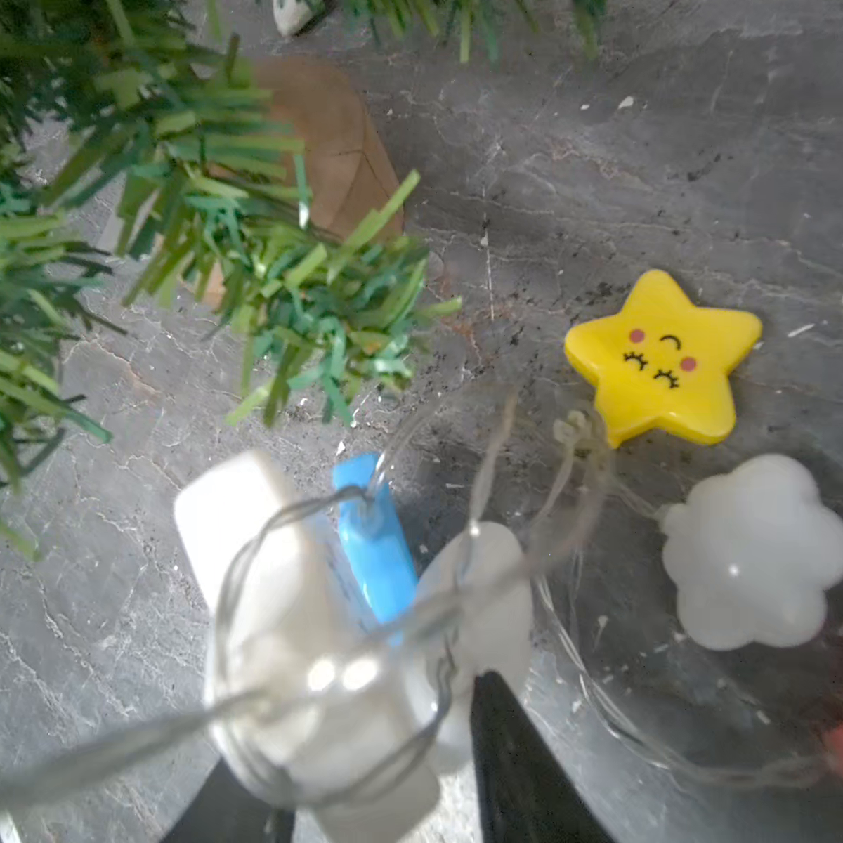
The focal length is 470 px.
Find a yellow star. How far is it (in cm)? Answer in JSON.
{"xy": [658, 355], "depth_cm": 15.8}
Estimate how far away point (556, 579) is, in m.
0.166
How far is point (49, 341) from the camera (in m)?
0.092
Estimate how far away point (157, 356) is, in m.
0.261
